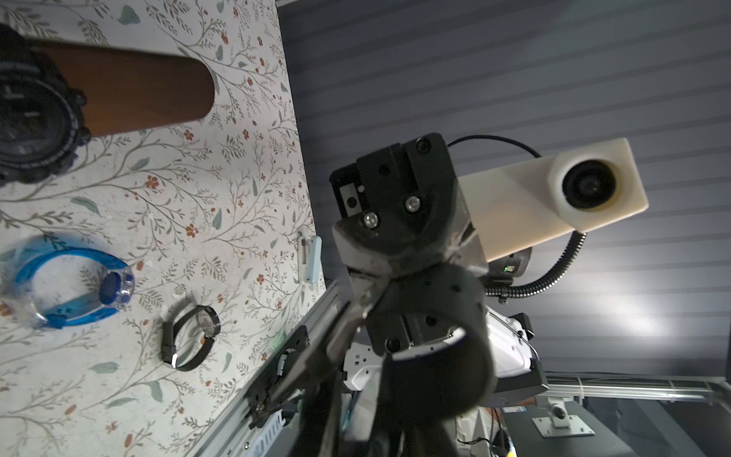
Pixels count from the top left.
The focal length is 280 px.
Q1. Note to self: check how much farther the spot at <696, 375> is from the camera than the stand located at <137, 88>. A rough figure will do. Use a full sentence.
A1. Behind the stand located at <137, 88>, at a greater camera distance, sits the spot at <696, 375>, by 48 cm.

Q2. Note to self: check how much farther the spot at <115, 392> is from the camera than the spot at <519, 203>. A rough figure will do. Use a full sentence.
A2. Behind the spot at <519, 203>, at a greater camera distance, sits the spot at <115, 392>, by 15 cm.

Q3. Note to self: check how much farther the spot at <279, 95> is from the camera than the spot at <222, 324>. A rough figure will do. Use a full sentence.
A3. Behind the spot at <222, 324>, at a greater camera distance, sits the spot at <279, 95>, by 21 cm.

Q4. Distance of the stand located at <137, 88> relative to the spot at <279, 95>? A rough figure will do. Use a full sentence.
A4. Taking depth into account, the spot at <279, 95> and the stand located at <137, 88> are 50 cm apart.

Q5. Please determine how far apart the spot at <519, 203> and the spot at <228, 165> are. A rough figure will do. Use a full sentence.
A5. From the spot at <519, 203> to the spot at <228, 165> it is 46 cm.

Q6. Camera distance of the spot at <228, 165>? A rough figure will do. Use a full sentence.
A6. The depth of the spot at <228, 165> is 47 cm.

